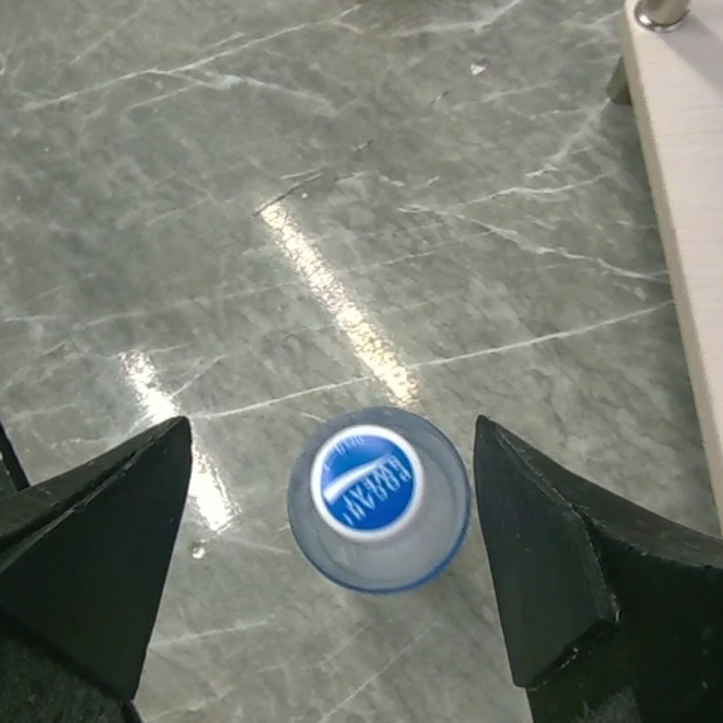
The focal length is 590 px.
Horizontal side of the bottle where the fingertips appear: left
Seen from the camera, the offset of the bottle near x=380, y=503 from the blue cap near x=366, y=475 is 3 millimetres to the right, 7 millimetres down and 2 millimetres back.
